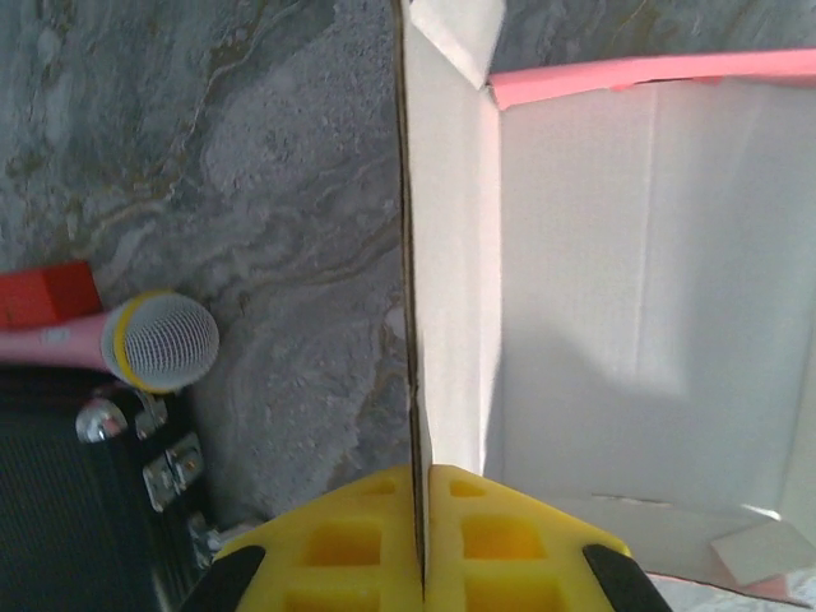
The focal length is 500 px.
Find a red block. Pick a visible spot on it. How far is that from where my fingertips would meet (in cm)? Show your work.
Where the fingertips would meet: pixel (421, 495), depth ≈ 9.3 cm
Red block: pixel (55, 293), depth ≈ 27.1 cm
Ahead = object depth - fingertip depth = 27.1 - 9.3 = 17.8 cm
Right of the fingertips ≈ -19.7 cm
Down from the fingertips ≈ -4.2 cm
Total distance = sqrt(ahead^2 + right^2 + down^2) = sqrt(17.8^2 + (-19.7)^2 + (-4.2)^2) = 26.9 cm
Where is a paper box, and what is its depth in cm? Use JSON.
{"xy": [610, 216], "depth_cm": 21.1}
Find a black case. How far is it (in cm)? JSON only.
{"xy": [106, 509], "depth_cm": 25.0}
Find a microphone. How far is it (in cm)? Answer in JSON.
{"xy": [157, 343], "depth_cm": 24.0}
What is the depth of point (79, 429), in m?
0.237
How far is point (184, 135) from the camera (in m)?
0.253
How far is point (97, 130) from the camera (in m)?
0.265
